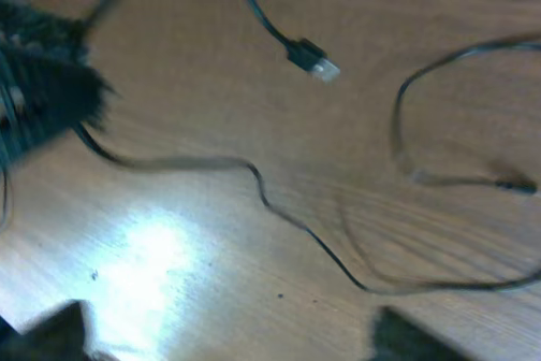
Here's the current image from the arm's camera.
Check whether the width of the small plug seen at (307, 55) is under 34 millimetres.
yes
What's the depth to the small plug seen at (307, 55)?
approximately 282 millimetres
